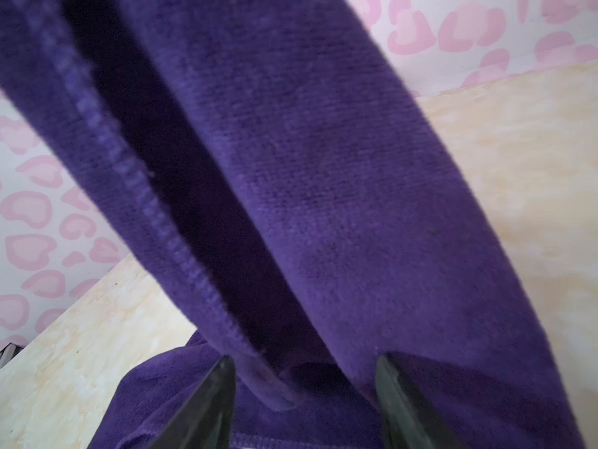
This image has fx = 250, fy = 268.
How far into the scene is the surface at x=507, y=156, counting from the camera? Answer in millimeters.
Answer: 209 millimeters
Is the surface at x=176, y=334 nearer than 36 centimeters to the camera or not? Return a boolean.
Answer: true
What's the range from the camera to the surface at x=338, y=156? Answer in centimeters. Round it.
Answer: 6 centimeters
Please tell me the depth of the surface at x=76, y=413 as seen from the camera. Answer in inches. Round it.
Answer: 10 inches
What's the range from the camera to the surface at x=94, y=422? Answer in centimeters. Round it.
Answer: 24 centimeters
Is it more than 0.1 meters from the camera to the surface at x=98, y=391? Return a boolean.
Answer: true
